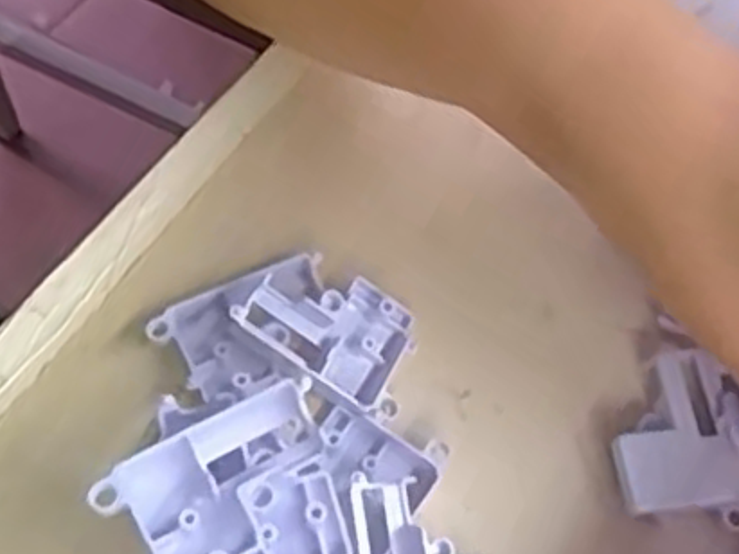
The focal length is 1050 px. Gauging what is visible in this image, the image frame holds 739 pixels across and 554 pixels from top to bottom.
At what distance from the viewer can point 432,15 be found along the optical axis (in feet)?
0.89

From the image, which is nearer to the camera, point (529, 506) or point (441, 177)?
point (529, 506)

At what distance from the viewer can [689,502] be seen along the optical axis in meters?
0.28

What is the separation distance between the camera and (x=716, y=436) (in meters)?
0.29

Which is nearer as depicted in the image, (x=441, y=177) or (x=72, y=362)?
(x=72, y=362)

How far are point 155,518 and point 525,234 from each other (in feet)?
0.51

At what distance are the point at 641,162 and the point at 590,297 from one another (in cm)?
10.0

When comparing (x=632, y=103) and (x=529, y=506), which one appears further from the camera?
(x=529, y=506)

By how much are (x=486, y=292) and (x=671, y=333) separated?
0.186 ft

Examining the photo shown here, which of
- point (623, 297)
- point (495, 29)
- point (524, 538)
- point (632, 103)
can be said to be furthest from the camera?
point (623, 297)

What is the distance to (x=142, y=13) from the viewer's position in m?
1.24

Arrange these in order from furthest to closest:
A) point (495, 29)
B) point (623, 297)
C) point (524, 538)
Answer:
1. point (623, 297)
2. point (524, 538)
3. point (495, 29)

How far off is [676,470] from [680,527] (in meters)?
0.02

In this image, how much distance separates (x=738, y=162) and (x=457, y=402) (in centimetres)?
11.9

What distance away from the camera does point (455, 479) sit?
0.29 metres

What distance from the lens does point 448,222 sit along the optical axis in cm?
33.2

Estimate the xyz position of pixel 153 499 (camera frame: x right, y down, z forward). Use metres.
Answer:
(-0.047, 0.048, 0.231)

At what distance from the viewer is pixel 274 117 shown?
0.35 metres

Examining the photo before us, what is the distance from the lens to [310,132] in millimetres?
346

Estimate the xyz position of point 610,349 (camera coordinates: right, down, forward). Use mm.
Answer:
(72, 22, 314)

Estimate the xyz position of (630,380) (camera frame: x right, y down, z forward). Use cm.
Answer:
(7.7, 3.1, 31.0)

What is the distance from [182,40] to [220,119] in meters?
0.94

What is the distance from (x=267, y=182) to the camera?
338mm
